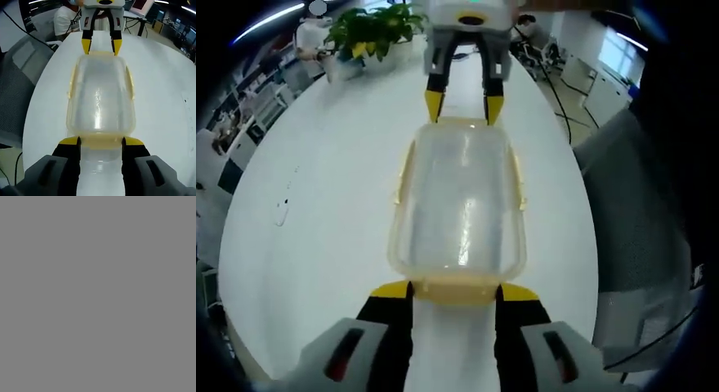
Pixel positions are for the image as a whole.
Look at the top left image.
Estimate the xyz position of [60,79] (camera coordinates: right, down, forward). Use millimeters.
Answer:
(-122, -61, 260)

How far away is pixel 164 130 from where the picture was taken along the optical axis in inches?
7.07

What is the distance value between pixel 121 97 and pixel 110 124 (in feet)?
0.21

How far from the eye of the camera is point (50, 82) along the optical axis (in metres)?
0.26

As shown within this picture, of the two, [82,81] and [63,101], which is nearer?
[82,81]

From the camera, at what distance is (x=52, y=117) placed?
205 mm

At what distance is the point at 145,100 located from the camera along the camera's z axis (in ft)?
0.73

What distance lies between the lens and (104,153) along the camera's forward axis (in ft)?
0.55

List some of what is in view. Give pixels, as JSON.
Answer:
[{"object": "grey mesh chair", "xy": [14, 89]}]

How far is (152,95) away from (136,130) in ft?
0.41

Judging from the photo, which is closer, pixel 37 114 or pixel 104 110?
pixel 104 110

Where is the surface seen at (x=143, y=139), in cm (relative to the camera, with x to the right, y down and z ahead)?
(11.4, 10.4, 17.5)

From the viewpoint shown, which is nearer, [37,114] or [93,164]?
[93,164]

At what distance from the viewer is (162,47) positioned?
0.40 meters

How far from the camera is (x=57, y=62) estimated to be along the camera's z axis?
301 mm

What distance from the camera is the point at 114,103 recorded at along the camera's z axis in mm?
173

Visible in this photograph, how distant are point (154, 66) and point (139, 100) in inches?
7.83

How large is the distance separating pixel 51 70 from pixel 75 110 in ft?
0.72
